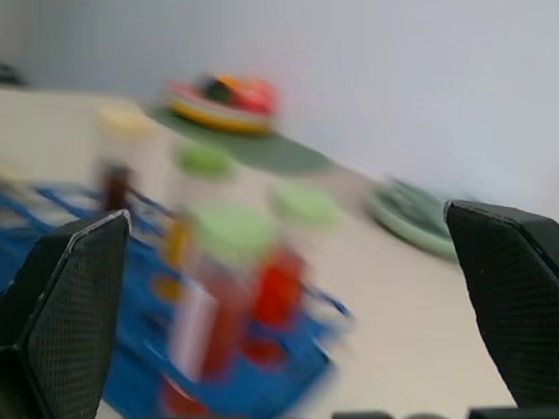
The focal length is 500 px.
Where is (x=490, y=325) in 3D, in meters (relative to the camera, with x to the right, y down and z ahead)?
(0.038, 0.021, 0.091)

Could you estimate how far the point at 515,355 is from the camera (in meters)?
0.082

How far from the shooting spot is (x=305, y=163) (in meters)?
0.782

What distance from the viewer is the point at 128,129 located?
304mm

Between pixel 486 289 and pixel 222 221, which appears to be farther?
pixel 222 221

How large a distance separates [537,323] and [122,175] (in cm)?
28.1

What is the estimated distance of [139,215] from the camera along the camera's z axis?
0.354 m

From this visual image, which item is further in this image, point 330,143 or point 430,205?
point 330,143

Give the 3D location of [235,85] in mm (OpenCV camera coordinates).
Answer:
(-81, -225, 904)

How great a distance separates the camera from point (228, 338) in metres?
0.208

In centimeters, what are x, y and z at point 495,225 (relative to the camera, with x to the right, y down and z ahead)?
(3.7, 0.3, 8.7)

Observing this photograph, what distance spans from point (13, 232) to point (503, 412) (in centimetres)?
30.5

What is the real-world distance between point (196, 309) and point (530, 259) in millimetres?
139

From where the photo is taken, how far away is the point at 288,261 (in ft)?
0.844

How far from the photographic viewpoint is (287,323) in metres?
0.271

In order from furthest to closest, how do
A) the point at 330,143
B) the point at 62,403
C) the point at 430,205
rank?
the point at 330,143, the point at 430,205, the point at 62,403

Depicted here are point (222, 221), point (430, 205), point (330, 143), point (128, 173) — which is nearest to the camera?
point (222, 221)

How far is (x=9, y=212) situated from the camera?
311 millimetres

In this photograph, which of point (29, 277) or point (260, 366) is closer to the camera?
point (29, 277)

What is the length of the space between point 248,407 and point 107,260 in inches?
5.90

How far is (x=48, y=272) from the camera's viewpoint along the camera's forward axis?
0.228ft

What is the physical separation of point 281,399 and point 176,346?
0.210ft
